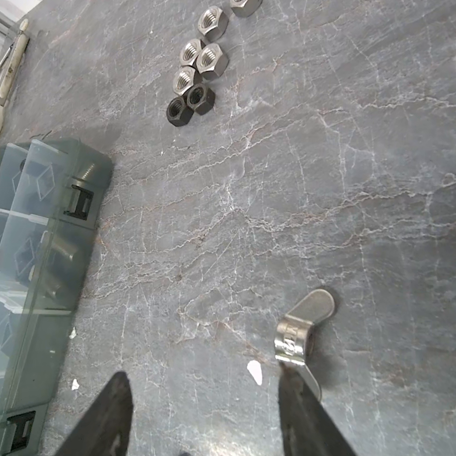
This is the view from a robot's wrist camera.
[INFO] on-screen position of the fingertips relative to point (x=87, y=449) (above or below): above
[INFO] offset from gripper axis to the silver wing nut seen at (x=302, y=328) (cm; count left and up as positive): (-5.3, -3.9)
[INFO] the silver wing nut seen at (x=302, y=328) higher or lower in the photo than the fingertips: higher
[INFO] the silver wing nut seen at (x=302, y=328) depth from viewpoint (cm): 16.5
